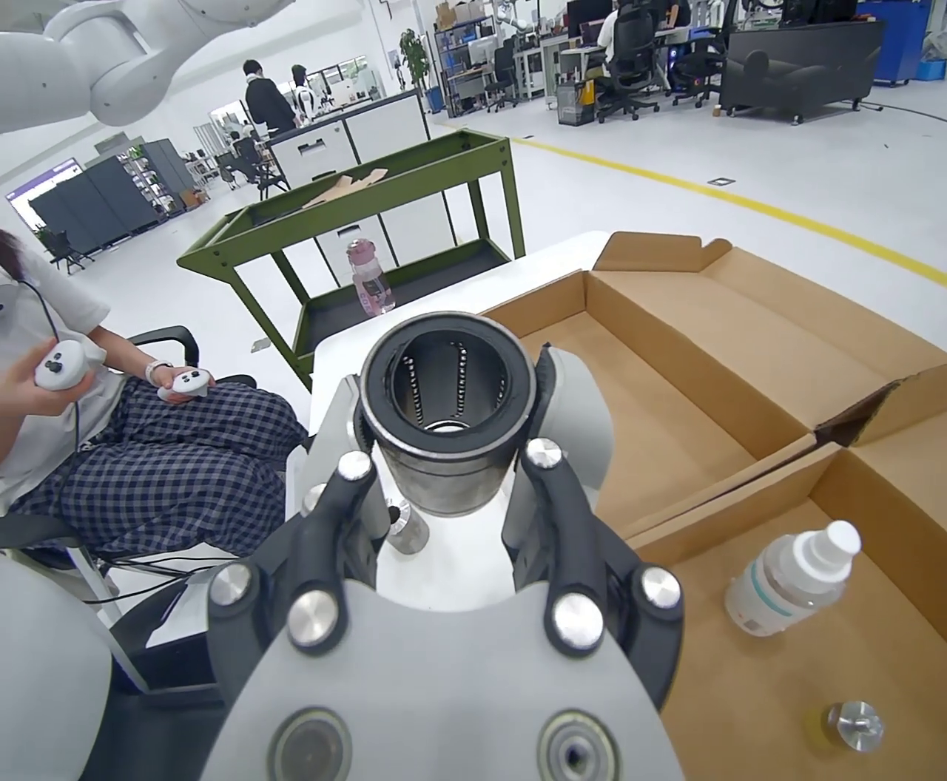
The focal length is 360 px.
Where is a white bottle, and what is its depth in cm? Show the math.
Pixel: (800, 573)
Edges: (775, 540), (815, 611)
Span in the image = √((815 − 775)² + (611 − 540)²) = 81 px
Physical span ≈ 3.7 cm
Distance = focal length × physical span ÷ span in the image = 360 × 3.7 ÷ 81 = 16.4 cm
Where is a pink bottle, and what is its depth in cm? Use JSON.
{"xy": [376, 296], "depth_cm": 102.1}
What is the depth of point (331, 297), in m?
1.170
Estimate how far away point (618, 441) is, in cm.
35.5
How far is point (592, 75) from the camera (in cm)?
365.8
